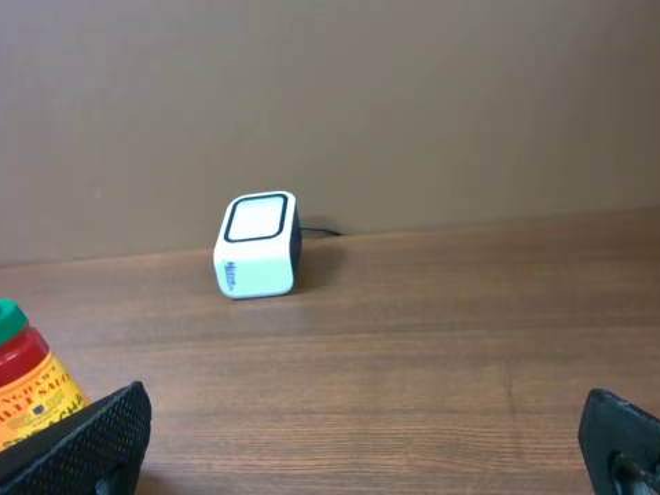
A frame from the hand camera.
Pixel column 473, row 81 lies at roughly 530 millimeters from the camera.
By my estimate, pixel column 10, row 21 is 590 millimeters from the camera.
Pixel column 382, row 145 is at a depth of 583 millimeters.
In this image, the depth of pixel column 611, row 70 is roughly 499 millimeters.
